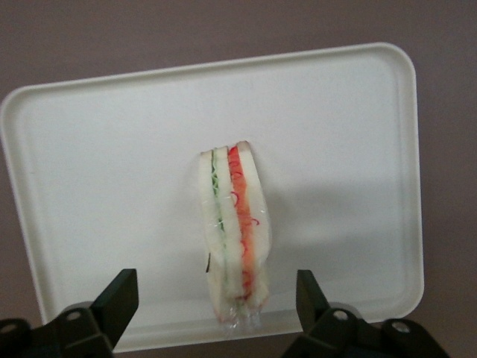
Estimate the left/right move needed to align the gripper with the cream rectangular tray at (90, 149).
12.9 cm to the left
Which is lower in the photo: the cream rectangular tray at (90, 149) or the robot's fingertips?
the robot's fingertips
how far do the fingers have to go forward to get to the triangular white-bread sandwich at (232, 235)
5.4 cm
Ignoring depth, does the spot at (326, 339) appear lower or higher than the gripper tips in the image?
lower
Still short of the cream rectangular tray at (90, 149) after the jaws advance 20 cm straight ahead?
no
